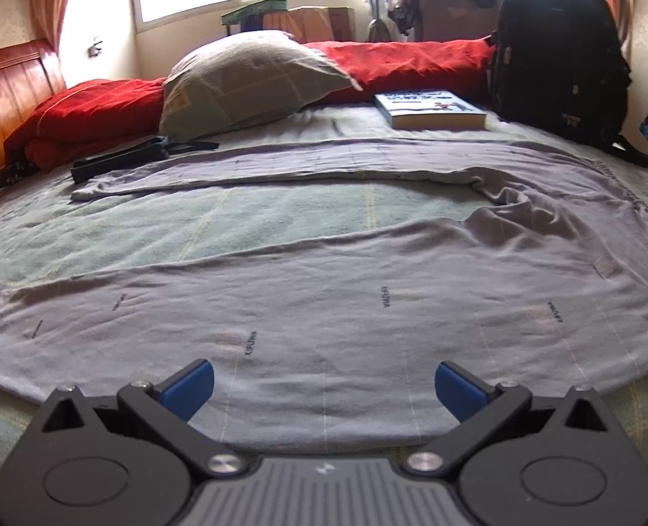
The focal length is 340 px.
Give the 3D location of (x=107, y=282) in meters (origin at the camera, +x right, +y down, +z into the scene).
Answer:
(-0.178, 0.013, 0.242)

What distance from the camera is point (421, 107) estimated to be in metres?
0.603

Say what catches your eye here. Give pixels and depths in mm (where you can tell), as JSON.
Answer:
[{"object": "dark strap", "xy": [122, 157], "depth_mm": 525}, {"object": "book", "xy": [429, 109], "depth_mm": 587}, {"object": "green blanket", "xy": [246, 212], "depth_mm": 329}, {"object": "black backpack", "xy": [562, 61], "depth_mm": 513}, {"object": "wooden headboard", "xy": [3, 98]}, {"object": "grey pillow", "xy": [246, 84], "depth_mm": 635}]

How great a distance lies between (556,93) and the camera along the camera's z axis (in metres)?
0.553

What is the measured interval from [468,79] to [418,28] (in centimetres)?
111.6

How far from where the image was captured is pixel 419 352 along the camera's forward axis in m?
0.176

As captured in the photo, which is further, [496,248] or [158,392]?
[496,248]

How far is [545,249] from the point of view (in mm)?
240

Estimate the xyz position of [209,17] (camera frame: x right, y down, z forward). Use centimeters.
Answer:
(-80.7, -177.1, 188.8)

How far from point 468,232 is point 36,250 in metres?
0.485

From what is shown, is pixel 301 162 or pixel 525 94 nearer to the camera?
pixel 301 162

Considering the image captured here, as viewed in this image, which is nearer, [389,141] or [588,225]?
[588,225]

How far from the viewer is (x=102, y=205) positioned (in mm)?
399

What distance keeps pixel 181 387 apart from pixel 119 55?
256.1 cm

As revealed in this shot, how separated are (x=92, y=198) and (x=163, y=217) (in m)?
0.216

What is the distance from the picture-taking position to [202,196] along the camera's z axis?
0.377m

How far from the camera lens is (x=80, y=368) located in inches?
6.88

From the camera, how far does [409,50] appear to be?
87.0 cm
